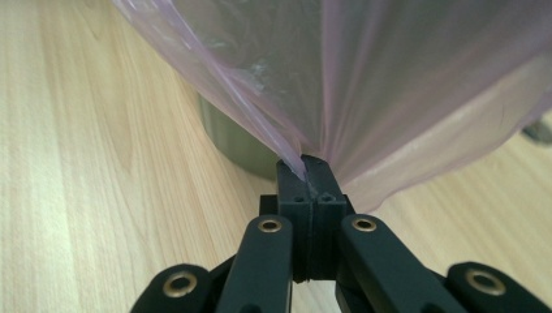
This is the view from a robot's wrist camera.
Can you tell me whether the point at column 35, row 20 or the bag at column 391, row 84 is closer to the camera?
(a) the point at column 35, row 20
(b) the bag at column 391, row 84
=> b
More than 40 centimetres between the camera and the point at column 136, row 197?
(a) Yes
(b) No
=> b
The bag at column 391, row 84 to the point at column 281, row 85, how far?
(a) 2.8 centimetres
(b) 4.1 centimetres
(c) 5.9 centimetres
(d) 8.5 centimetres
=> b
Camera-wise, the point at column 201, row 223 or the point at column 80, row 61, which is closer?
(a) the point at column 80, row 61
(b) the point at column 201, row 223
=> b
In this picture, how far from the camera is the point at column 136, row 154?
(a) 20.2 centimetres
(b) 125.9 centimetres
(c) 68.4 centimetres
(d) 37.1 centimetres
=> a
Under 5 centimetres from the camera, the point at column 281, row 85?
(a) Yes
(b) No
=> b
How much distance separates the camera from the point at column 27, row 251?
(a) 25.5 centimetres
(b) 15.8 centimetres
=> b
